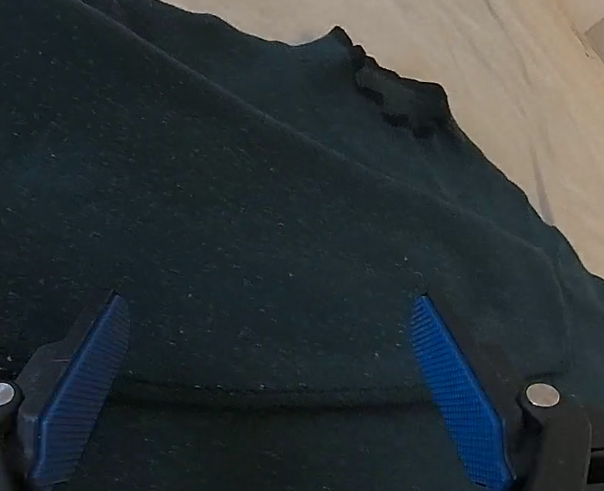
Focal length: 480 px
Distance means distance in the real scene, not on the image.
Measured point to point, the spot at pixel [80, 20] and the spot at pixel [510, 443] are 21 cm apart.
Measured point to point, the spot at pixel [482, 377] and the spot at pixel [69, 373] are 8 cm apart.
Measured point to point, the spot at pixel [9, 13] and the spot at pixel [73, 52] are 3 cm apart.
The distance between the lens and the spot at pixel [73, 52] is 17 cm.
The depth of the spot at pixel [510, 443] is 7 cm.
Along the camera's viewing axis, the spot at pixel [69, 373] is 8 cm out.
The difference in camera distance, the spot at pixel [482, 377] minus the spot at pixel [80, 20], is -9 cm.
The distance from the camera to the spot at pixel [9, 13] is 15 cm.
